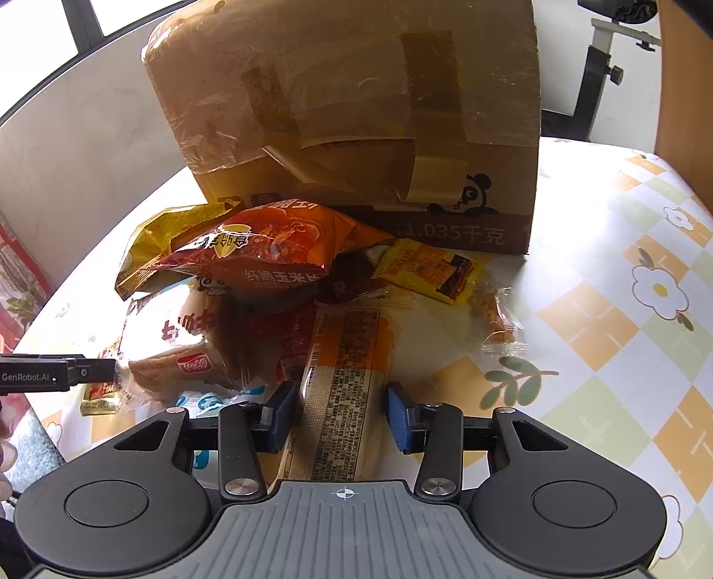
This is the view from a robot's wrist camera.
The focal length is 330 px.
Query: Depth order question: does pixel [202, 433] come after pixel [318, 373] going away from the camera? Reply YES or NO.
Result: NO
Query: Say which is more distant from the camera: pixel [149, 172] or pixel [91, 260].
Result: pixel [149, 172]
Query: Checking: how far is pixel [202, 433] from pixel [624, 395]? Report lengths in mm. Leave out the unit.
Result: 203
Query: Work out how far pixel [318, 373] is from pixel [91, 260]. Report lengths in mm. Leave out the unit.
Result: 534
Query: What depth would a depth sensor at the camera report for pixel [624, 395]? Report lengths in mm. Leave out the unit.
Result: 134
Query: Estimate how far from the lens pixel [477, 329] is. Report lengths in mm. Leave out the unit.
Result: 191
Query: If I'm looking through this camera, how far away is pixel [500, 437]? Report lengths in mm. Leave out the unit.
Result: 76
Query: Calculate the distance from pixel [500, 437] to pixel [477, 329]. Report lengths in mm. Leave out the unit.
Result: 124
